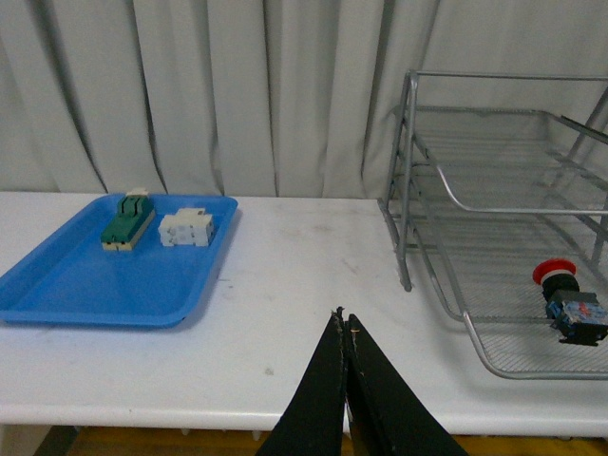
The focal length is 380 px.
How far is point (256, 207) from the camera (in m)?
0.729
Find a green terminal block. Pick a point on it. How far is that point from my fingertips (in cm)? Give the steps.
Where the fingertips would meet: pixel (336, 313), depth ≈ 10.2 cm
Green terminal block: pixel (121, 235), depth ≈ 59.4 cm
Forward = object depth - fingertip depth = 59.4 - 10.2 = 49.2 cm
Right of the fingertips ≈ -29.6 cm
Down from the fingertips ≈ -1.9 cm
Total distance = √(forward² + right² + down²) = √(49.2² + (-29.6)² + (-1.9)²) = 57.4 cm
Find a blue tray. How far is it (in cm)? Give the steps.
Position in the image: (70, 282)
Edges: (25, 257), (214, 262)
Size in the image = √((214 - 25)² + (262 - 257)²) = 189 px
Physical size ≈ 27.1 cm
Depth = focal length · physical size / size in the image = 380 · 27.1 / 189 = 54.5 cm
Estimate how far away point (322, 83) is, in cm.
63.7
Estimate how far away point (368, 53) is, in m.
0.599
